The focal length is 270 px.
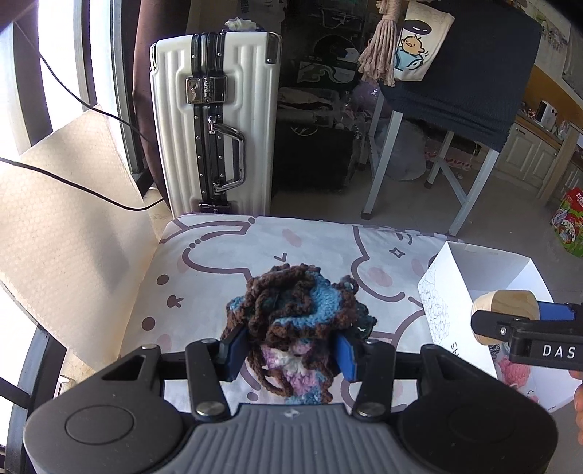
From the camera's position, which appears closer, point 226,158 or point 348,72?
point 226,158

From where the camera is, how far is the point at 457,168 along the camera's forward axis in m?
1.198

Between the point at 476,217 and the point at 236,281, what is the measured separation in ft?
3.622

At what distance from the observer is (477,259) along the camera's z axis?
0.417 metres

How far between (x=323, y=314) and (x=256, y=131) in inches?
16.38

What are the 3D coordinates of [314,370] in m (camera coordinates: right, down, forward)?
(0.012, 0.052, 0.128)

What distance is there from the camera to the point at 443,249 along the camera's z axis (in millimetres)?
392

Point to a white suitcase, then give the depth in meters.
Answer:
(215,120), 0.415 meters

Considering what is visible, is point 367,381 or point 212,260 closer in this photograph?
point 367,381

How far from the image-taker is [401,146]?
99.5cm

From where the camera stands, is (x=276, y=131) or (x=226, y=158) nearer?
(x=226, y=158)

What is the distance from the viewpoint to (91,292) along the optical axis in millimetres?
312

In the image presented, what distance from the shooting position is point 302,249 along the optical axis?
0.500m

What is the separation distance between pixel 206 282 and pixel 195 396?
38.8cm

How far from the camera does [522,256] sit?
0.405 metres

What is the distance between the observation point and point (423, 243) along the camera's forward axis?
554mm

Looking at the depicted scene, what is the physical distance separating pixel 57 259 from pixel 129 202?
200mm

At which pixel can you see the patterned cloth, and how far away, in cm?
(219, 255), 47.6 cm

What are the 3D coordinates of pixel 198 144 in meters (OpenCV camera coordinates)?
(-0.172, -0.227, 0.452)
